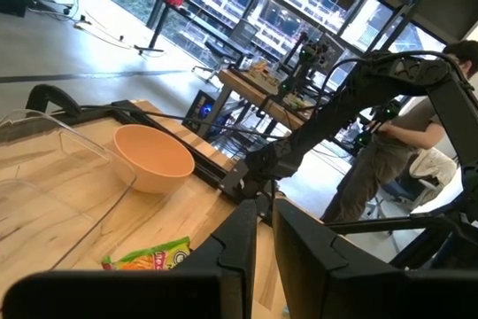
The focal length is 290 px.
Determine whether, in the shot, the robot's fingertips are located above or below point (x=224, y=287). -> above
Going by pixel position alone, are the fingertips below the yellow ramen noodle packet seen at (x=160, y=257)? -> no
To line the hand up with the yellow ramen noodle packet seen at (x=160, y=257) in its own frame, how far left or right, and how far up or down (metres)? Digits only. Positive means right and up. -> -0.115, -0.184
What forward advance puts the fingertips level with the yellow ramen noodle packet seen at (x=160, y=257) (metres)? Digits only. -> 0.206
